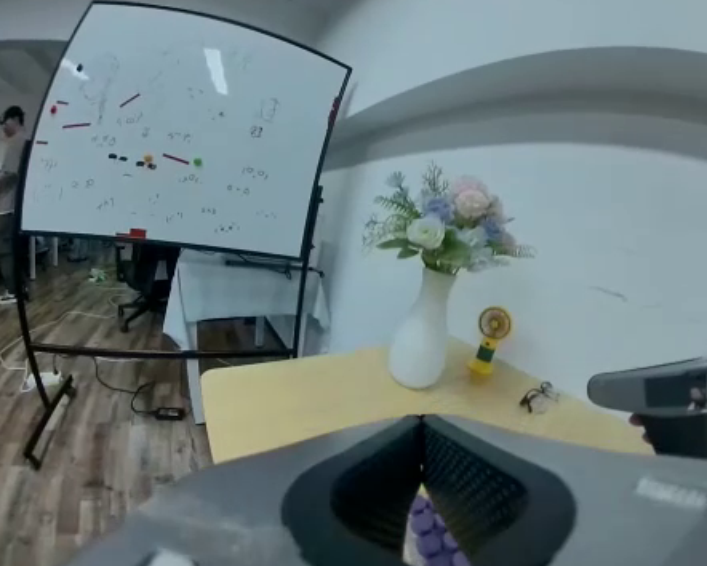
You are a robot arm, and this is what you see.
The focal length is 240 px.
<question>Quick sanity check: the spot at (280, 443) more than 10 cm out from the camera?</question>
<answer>yes</answer>
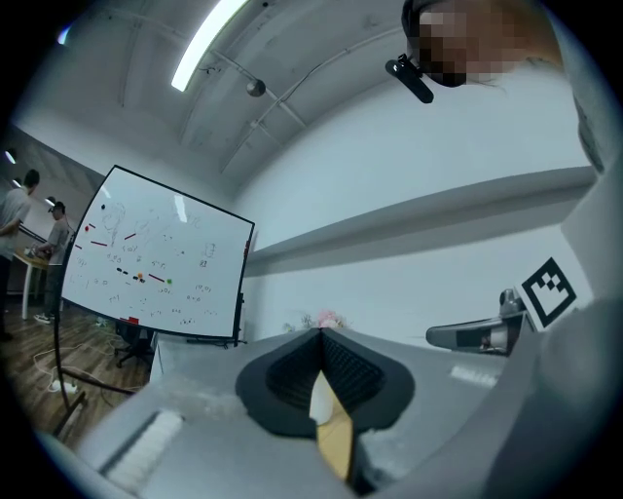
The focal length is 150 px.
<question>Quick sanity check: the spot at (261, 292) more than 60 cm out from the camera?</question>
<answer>yes</answer>
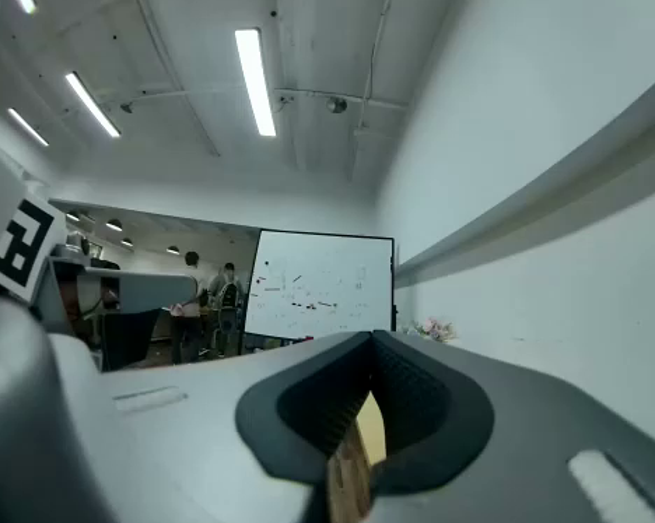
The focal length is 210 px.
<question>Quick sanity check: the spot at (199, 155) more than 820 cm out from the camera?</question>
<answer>no</answer>
